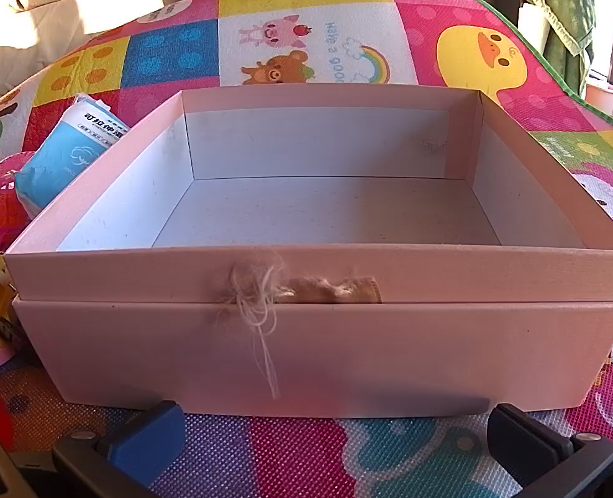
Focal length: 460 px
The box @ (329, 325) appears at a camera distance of 127 mm.
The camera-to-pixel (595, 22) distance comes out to 1139 mm.
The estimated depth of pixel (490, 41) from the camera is 484 mm.
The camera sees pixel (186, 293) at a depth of 125 mm.
